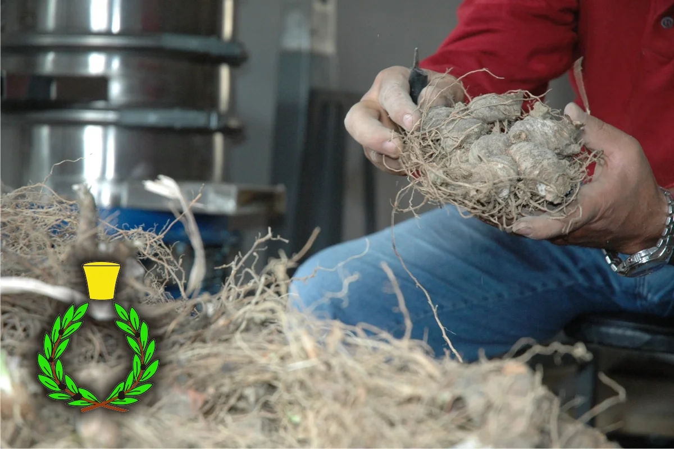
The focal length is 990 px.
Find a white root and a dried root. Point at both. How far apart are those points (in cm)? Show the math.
White root: pixel (190, 227), depth ≈ 80.9 cm
Dried root: pixel (496, 157), depth ≈ 105.4 cm
Offset in the image plane ≈ 29.8 cm
Depth offset = 105.4 − 80.9 = 24.5 cm
Total distance = √(offset in the image plane² + depth offset²) = √(29.8² + 24.5²) = 38.6 cm
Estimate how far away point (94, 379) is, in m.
0.746
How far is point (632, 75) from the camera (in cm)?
136.5
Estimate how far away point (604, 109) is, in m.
1.410
